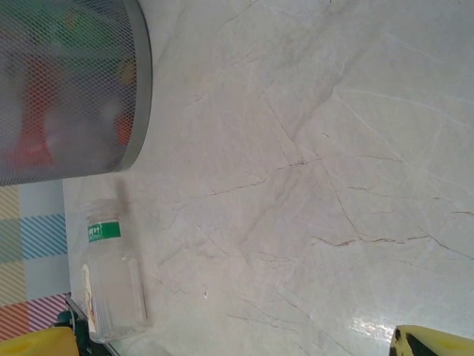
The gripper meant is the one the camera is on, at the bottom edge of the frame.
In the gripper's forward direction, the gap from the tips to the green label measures 30.2 centimetres.
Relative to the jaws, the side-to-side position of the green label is 14.9 centimetres left.
